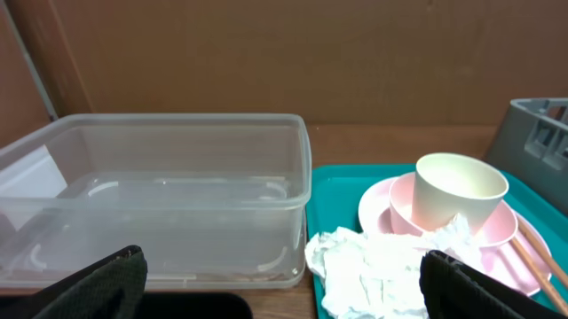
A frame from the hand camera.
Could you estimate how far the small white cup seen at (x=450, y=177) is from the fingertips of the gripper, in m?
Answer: Roughly 0.266 metres
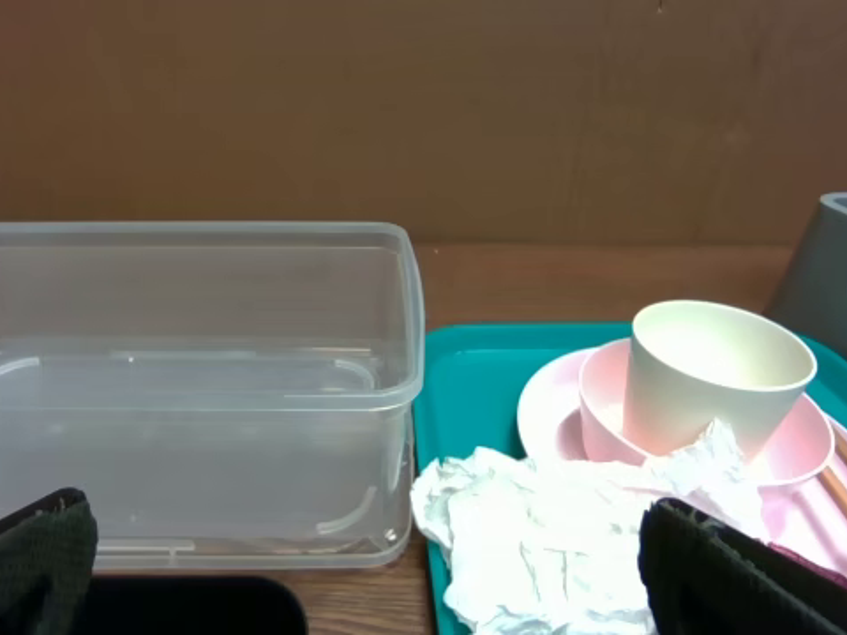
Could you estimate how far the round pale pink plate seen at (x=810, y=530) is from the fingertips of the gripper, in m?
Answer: Roughly 0.295 metres
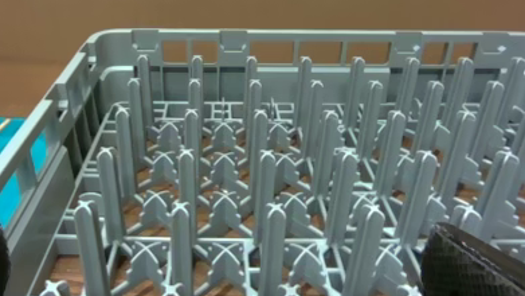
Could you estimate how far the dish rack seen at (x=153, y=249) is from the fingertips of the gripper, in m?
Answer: Roughly 0.224 metres
